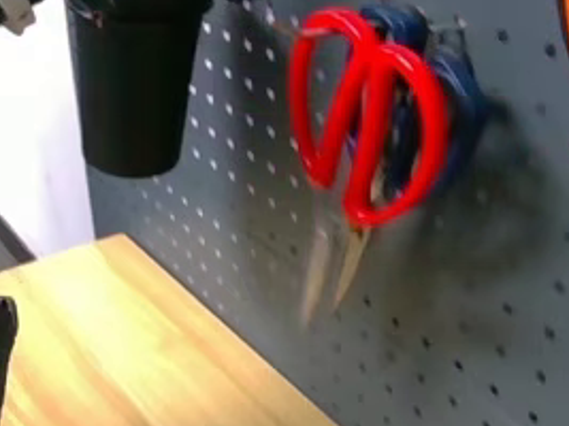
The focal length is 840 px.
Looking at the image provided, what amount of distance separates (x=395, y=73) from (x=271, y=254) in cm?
25.7

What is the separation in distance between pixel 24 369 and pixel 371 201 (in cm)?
33.4

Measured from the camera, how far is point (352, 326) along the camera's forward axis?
0.525 metres

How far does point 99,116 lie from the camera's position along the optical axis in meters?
0.472

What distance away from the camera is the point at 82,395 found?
57.2cm

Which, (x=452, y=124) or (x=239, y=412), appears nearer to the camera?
(x=452, y=124)

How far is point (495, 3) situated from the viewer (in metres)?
0.352

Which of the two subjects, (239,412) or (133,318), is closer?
(239,412)

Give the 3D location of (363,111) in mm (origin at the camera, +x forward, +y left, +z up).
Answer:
(364, -33, 43)

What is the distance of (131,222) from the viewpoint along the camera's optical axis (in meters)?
0.776

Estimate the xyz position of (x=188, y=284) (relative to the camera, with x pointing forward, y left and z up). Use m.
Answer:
(0.711, 0.083, -0.062)

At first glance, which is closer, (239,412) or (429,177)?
(429,177)

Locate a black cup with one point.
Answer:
[137, 54]

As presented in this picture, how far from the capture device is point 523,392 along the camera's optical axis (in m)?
0.414

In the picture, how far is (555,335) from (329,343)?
20.1 centimetres

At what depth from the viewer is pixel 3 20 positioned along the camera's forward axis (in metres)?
0.364

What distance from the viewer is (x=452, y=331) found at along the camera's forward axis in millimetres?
443

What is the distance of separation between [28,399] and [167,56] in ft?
0.905
